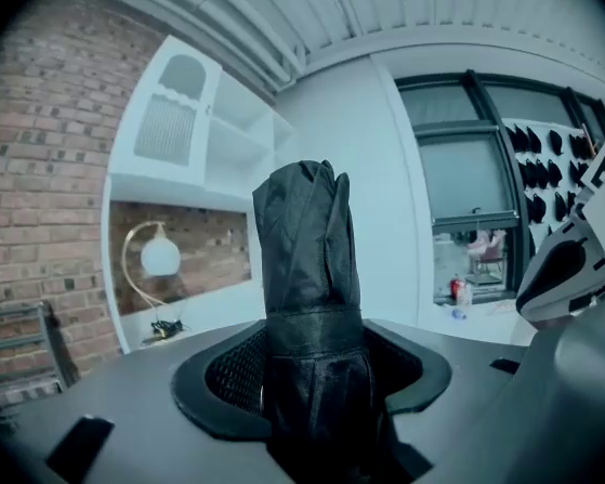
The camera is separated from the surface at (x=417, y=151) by 84 centimetres.
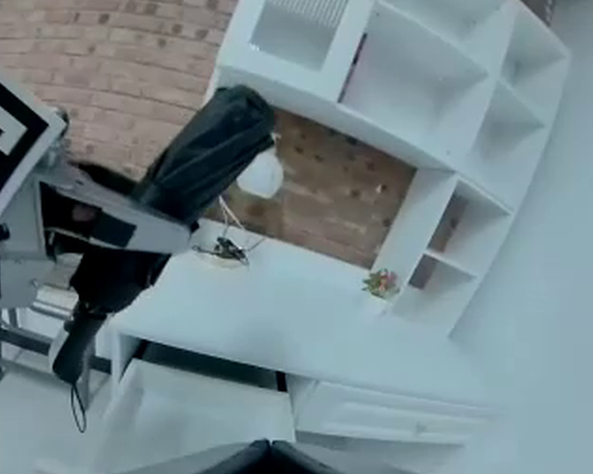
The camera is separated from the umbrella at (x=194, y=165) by 22 centimetres.
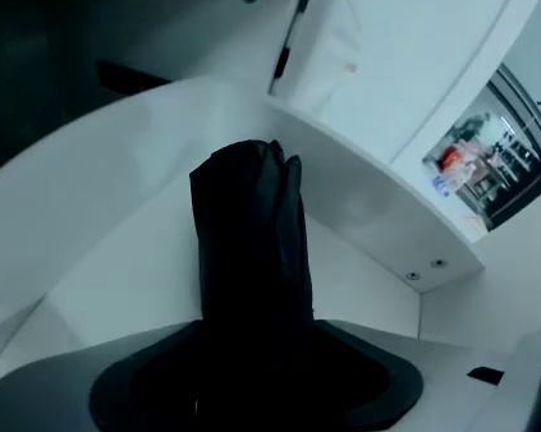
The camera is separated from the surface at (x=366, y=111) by 71 centimetres.
